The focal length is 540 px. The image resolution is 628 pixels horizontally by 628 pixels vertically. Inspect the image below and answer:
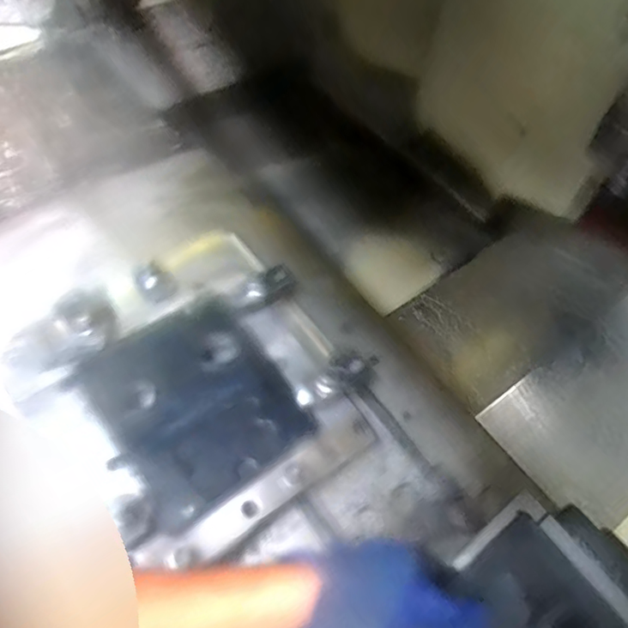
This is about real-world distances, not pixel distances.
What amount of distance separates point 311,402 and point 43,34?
1158mm

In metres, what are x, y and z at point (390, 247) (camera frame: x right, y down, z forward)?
(0.217, -0.188, 1.516)

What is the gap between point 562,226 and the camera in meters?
1.224

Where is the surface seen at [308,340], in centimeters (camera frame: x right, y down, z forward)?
(-0.8, 3.8, 78.1)

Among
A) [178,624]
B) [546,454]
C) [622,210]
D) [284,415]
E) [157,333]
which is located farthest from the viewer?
[622,210]

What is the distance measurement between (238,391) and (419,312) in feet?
2.084

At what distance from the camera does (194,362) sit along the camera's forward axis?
71.4cm

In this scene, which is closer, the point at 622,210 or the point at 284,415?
the point at 284,415

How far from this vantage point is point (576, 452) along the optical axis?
1.012 m

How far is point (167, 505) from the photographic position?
60.6 centimetres

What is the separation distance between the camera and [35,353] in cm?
73.6

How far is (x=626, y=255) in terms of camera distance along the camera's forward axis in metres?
1.187

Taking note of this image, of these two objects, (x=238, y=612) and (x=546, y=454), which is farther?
(x=546, y=454)

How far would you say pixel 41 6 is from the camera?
1185mm

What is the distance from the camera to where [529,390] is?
3.448ft

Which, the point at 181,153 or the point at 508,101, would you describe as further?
the point at 508,101

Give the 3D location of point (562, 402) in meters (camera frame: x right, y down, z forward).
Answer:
(0.479, 0.171, 1.036)

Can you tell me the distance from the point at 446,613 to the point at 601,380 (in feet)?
2.699

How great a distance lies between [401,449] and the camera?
697 mm

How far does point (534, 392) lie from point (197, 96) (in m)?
1.255

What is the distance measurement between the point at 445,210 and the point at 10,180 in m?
1.057

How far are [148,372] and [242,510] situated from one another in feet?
0.714

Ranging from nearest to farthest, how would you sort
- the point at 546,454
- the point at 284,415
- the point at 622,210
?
the point at 284,415
the point at 546,454
the point at 622,210
